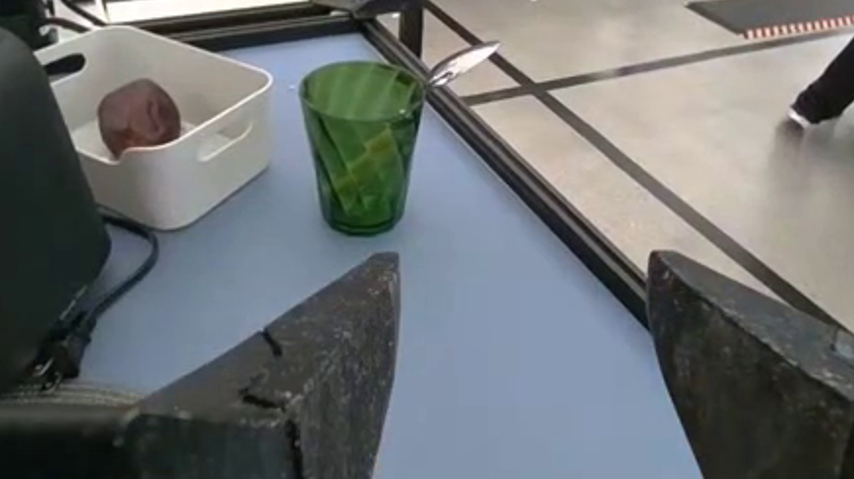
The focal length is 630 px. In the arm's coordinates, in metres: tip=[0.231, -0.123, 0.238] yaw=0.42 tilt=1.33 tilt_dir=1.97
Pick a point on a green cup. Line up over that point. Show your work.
Green cup: pixel (360, 146)
Spot straight below the gripper: below the picture
Error right in the picture ~ -0.067 m
Error up in the picture ~ 0.282 m
Picture right, in the arm's axes = (cos(yaw), sin(yaw)) = (cos(0.42), sin(0.42)) = (0.913, 0.408)
Picture up, in the arm's axes = (-sin(yaw), cos(yaw)) = (-0.408, 0.913)
Move = error right * picture right + error up * picture up = -0.067 * (0.913, 0.408) + 0.282 * (-0.408, 0.913) = (-0.176, 0.230) m
Target = tip + move = (0.231, -0.123) + (-0.176, 0.230) = (0.055, 0.107) m
Length of the move = sqrt((-0.176)**2 + 0.230**2) = 0.290 m
Lined up before the move (within 0.02 m)? 0.290 >= 0.02, so no
